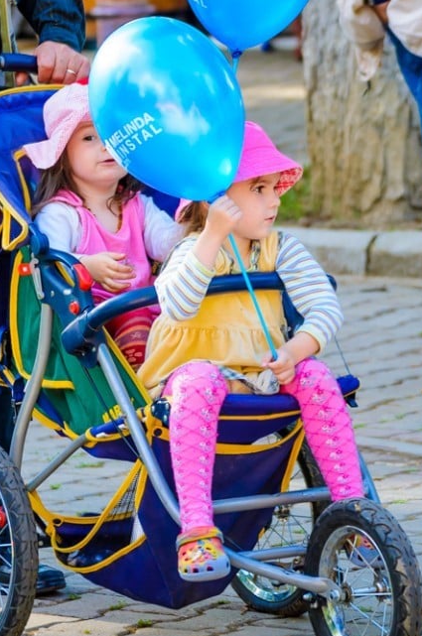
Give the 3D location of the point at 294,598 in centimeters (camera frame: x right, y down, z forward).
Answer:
(19, 66, 844)

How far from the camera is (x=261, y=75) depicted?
87.9 ft

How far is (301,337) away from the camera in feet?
24.9

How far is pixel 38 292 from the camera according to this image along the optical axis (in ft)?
26.3

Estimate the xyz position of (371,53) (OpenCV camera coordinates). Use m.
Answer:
(0.57, -0.94, 12.77)

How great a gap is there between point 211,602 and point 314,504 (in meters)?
0.51

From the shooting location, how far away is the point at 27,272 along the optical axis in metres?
8.06

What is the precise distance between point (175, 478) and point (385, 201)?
9.13 m

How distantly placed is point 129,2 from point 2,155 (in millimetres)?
12599

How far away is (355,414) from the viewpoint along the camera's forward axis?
1222 cm

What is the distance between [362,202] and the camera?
651 inches

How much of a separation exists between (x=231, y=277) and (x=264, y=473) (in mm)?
449

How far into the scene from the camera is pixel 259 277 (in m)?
7.65

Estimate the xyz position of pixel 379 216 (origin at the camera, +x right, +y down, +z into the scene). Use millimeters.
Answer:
(770, -462, 16483)

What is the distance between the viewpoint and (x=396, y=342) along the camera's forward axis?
13.9m

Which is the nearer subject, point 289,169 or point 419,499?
point 289,169

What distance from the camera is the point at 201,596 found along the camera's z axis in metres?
7.81

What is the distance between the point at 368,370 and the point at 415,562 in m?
6.06

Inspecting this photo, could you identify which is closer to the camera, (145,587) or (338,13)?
(145,587)

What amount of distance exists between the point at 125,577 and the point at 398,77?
27.2 feet

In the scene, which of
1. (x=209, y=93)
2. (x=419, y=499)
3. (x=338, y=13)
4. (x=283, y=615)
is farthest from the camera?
(x=338, y=13)

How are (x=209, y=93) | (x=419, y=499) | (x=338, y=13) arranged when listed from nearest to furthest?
(x=209, y=93), (x=419, y=499), (x=338, y=13)

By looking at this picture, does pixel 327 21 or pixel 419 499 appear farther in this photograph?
pixel 327 21
